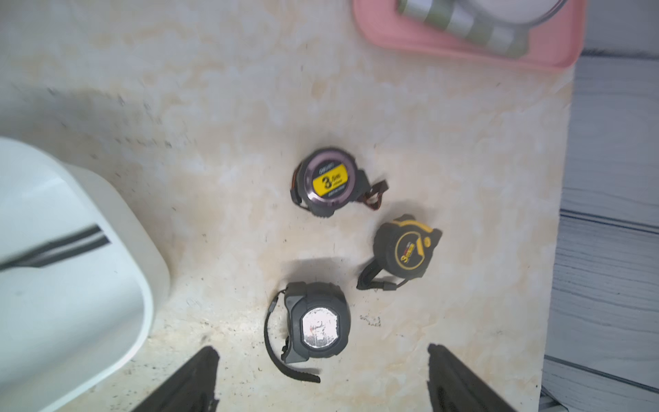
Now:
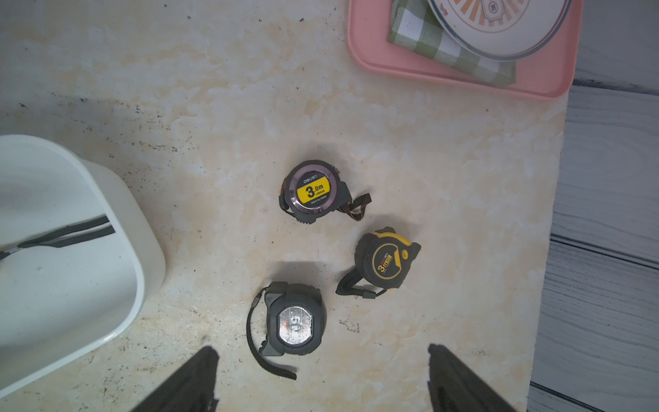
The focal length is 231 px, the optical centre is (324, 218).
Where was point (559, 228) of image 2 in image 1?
[567, 202]
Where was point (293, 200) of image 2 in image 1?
[310, 192]
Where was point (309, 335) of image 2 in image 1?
[335, 336]
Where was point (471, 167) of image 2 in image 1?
[484, 145]
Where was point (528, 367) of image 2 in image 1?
[542, 342]
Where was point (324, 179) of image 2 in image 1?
[342, 167]
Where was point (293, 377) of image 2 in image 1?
[317, 380]
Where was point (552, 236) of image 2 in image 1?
[561, 211]
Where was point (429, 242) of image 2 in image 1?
[447, 227]
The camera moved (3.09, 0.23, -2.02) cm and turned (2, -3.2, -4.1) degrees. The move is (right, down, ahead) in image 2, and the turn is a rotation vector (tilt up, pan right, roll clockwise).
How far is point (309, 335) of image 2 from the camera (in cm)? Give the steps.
Same point in image 1: (335, 336)
Lens distortion: small, but non-square pixels can throw off triangulation
Depth ≈ 24.0 cm
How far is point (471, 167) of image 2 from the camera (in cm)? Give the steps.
Same point in image 1: (484, 145)
Lens distortion: small
With the camera's turn undone = (484, 145) rotated by (-2, 3.2, 4.1) degrees = (507, 163)
Shift in x = 507 − 471 = 36 px
Pixels from centre = 507 − 324 = 183 px
Depth = (focal length × move right − pixels from centre × move ahead) / shift = (231 × 3.09 − 183 × (-2.02)) / 36 = (713.79 − (-369.66)) / 36 = 1083.45 / 36 = 30.1 cm
